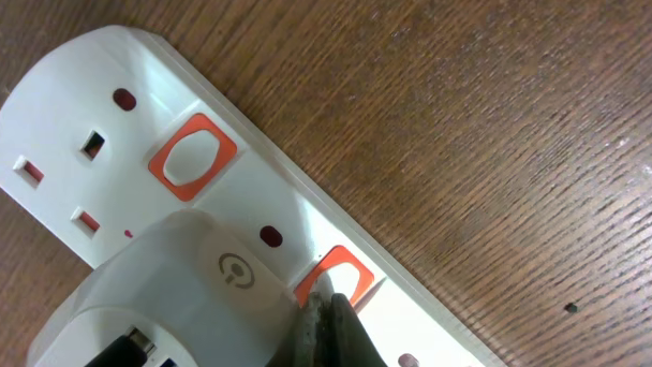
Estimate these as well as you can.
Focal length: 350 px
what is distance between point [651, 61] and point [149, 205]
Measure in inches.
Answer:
Roughly 5.8 inches in a straight line.
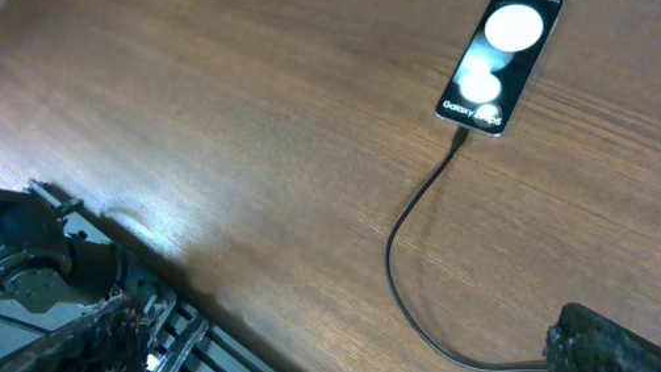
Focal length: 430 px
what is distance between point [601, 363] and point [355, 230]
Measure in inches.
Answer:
Roughly 13.6 inches in a straight line.
